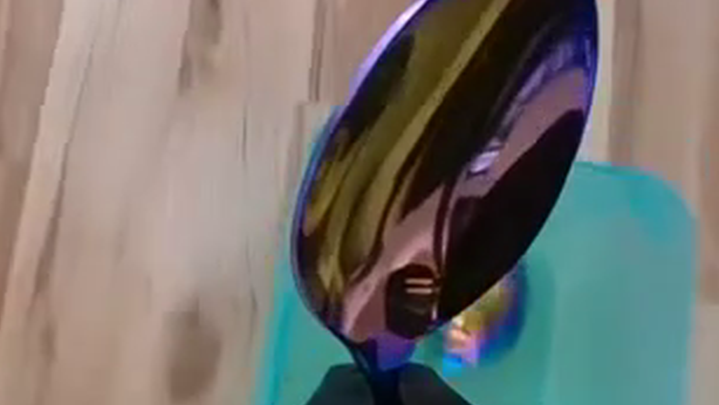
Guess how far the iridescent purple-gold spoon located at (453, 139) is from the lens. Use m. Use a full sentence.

As far as I can tell, the iridescent purple-gold spoon located at (453, 139) is 0.101 m from the camera.

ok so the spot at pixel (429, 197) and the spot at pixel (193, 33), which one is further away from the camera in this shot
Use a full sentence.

Given the spot at pixel (429, 197) and the spot at pixel (193, 33), the farther one from the lens is the spot at pixel (193, 33).

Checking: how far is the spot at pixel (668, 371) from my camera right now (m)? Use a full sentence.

The scene depth at the spot at pixel (668, 371) is 0.302 m.

